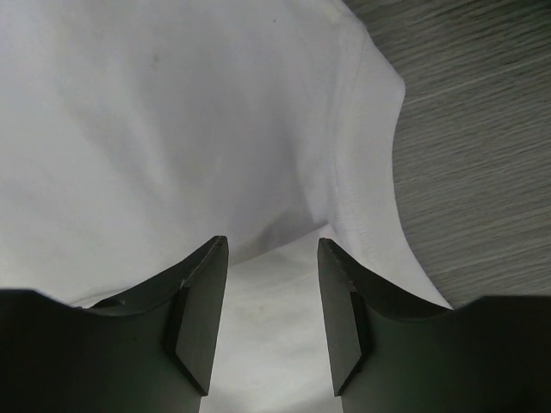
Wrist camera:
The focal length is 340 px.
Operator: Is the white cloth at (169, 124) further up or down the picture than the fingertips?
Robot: up
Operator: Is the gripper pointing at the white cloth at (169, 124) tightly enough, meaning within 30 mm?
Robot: no
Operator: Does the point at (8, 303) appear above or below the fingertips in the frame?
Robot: below
